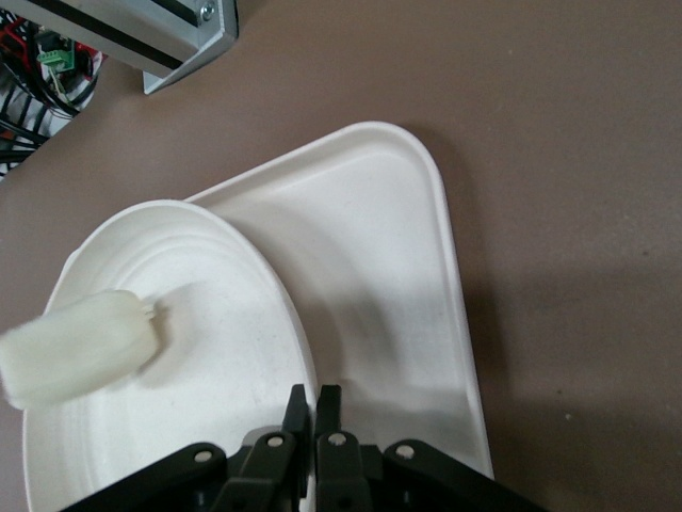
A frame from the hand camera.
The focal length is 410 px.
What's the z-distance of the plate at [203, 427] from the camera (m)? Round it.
0.21 m.

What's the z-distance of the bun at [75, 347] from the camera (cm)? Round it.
19 cm.

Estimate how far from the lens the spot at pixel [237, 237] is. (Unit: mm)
173 mm.

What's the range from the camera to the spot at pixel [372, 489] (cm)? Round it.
10 cm.

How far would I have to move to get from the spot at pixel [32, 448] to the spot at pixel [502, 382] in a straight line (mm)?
254 mm.

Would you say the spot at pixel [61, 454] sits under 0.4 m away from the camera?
Yep.

